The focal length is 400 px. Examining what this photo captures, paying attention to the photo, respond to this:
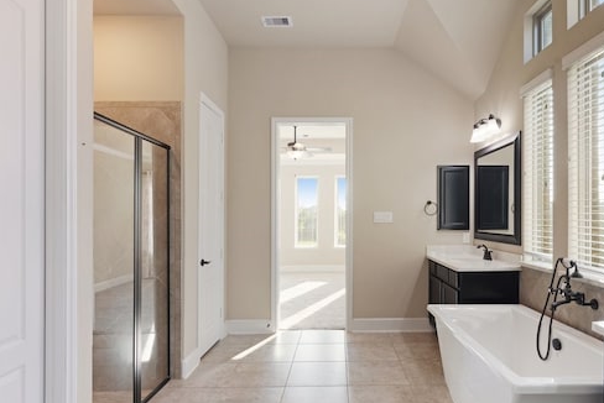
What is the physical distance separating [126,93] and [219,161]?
1.15 m

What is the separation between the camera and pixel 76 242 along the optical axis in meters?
1.88

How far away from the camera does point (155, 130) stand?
10.7 feet

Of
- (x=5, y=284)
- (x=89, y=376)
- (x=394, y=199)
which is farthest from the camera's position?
(x=394, y=199)

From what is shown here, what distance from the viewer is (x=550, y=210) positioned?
109 inches

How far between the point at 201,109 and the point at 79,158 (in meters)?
1.80

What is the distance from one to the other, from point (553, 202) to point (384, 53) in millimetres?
2540

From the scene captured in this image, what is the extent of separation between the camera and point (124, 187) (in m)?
2.64

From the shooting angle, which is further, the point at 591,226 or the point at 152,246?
the point at 152,246

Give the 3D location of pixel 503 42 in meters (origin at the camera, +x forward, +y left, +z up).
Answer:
(3.51, -1.80, 1.42)

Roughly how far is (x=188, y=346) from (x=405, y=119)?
122 inches

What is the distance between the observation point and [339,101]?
4.45 m

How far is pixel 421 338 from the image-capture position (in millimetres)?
4058

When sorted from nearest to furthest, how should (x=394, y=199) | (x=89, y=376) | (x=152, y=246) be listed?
(x=89, y=376)
(x=152, y=246)
(x=394, y=199)

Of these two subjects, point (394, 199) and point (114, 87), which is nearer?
point (114, 87)

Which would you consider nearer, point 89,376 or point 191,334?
point 89,376

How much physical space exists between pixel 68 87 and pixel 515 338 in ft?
10.3

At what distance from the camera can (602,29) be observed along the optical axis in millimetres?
2190

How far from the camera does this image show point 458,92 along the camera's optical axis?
14.1 feet

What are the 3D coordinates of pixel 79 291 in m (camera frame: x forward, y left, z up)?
(1.94, 1.02, -0.42)

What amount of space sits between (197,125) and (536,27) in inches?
114

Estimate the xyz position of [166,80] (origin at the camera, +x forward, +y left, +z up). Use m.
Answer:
(3.23, 1.03, 0.92)

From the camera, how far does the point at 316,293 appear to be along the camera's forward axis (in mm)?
6758
